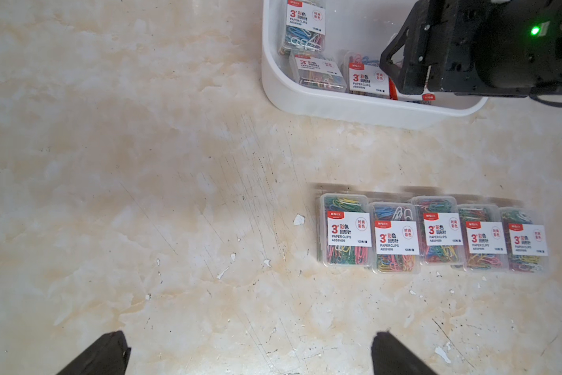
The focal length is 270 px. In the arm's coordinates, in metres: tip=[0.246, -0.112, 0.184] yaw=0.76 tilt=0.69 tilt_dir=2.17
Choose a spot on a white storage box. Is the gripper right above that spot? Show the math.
White storage box: at (370, 0)
Going straight down, the gripper lands at: (219, 295)
Offset right in the picture ≈ 0.177 m
Offset up in the picture ≈ 0.319 m
Picture right, in the arm's axes = (cos(yaw), sin(yaw)) = (cos(0.76), sin(0.76)) = (0.725, 0.689)
Picture up, in the arm's axes = (-sin(yaw), cos(yaw)) = (-0.689, 0.725)
Move = offset right × picture right + offset up × picture up = 0.177 × (0.725, 0.689) + 0.319 × (-0.689, 0.725) = (-0.091, 0.353) m
New position = tip + move = (0.246, -0.112) + (-0.091, 0.353) = (0.155, 0.241) m
Distance to move = √((-0.091)² + 0.353²) = 0.365 m
Lined up (within 0.02 m)? 0.365 ≥ 0.02, so no
